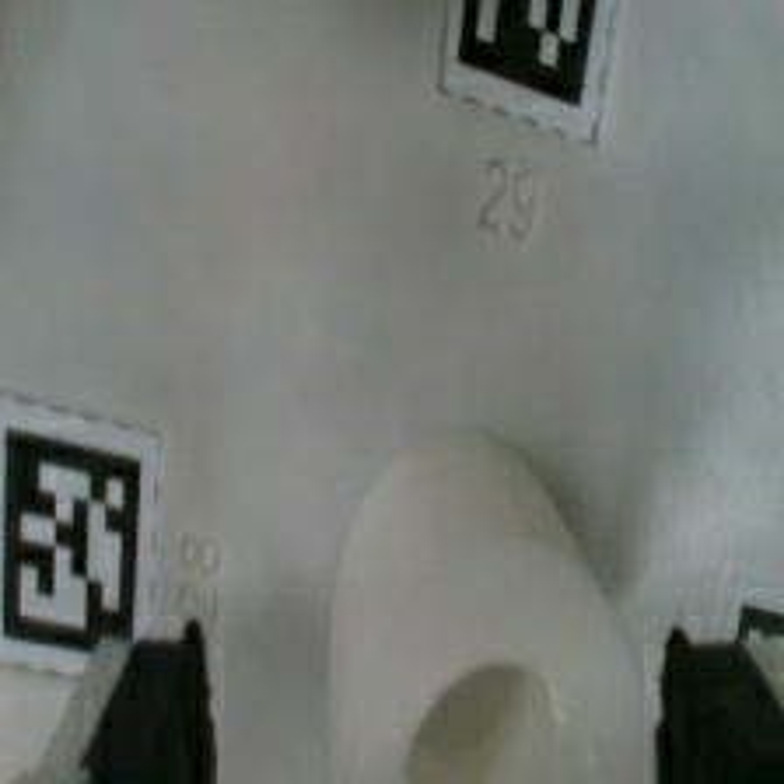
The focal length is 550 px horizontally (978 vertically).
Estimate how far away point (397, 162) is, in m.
0.085
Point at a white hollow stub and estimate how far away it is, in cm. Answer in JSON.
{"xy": [474, 642], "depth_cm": 6.9}
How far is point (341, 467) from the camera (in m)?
0.091
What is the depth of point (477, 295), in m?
0.089
